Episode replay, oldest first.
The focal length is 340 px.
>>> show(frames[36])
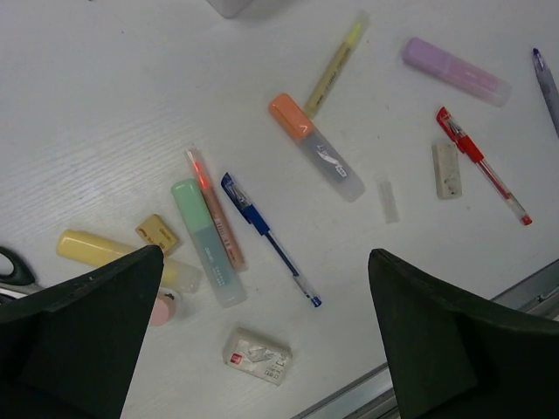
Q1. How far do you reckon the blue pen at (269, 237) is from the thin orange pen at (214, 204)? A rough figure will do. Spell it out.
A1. Six centimetres.

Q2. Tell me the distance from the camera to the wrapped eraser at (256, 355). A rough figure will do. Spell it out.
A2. Thirty centimetres.

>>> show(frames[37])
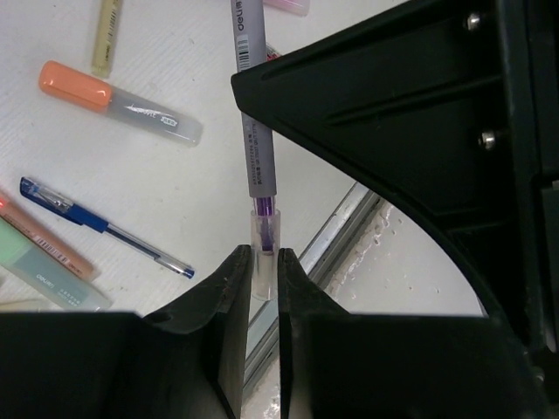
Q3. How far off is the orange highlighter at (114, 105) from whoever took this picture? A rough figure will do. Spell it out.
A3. Twenty-six centimetres.

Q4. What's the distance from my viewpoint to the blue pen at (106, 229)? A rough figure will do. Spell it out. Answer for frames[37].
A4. Twenty-seven centimetres.

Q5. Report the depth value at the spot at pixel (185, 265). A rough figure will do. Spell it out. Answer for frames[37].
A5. Thirty-one centimetres.

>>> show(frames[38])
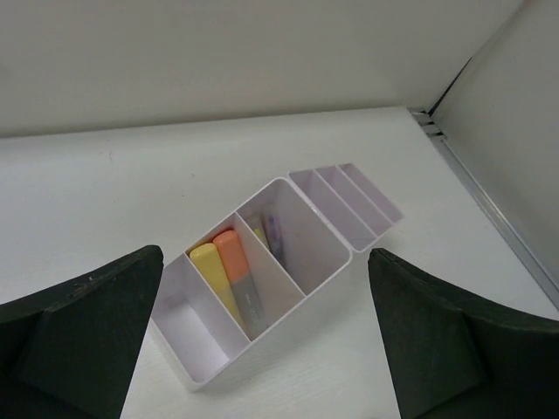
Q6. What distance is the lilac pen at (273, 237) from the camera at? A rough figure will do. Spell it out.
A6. Thirty-three centimetres.

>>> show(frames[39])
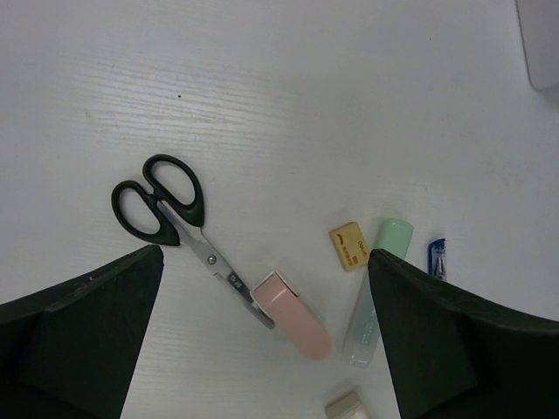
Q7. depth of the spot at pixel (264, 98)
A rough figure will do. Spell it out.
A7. Twenty-six centimetres.

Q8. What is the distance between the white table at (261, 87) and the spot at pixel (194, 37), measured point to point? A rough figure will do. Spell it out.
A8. Six centimetres.

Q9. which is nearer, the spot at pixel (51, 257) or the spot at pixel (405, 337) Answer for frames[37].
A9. The spot at pixel (405, 337).

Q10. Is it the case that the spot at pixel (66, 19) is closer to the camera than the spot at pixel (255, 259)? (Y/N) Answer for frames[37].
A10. N.

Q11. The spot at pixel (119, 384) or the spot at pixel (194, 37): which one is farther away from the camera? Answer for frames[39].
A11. The spot at pixel (194, 37).

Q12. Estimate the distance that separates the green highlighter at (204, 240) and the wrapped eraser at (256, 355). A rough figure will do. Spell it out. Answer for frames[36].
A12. Eleven centimetres.

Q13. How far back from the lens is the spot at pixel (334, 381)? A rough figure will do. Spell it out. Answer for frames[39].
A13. Twenty-seven centimetres.

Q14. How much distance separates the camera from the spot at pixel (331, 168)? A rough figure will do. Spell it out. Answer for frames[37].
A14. Thirty-eight centimetres.

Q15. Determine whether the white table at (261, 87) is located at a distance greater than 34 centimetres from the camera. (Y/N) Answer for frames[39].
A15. N.

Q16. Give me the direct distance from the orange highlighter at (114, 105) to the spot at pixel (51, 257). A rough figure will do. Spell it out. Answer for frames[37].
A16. Twelve centimetres.

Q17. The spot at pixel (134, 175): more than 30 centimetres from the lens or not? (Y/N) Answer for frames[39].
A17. N.

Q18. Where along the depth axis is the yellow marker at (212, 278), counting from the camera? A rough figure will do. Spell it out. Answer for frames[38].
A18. Twenty-nine centimetres.

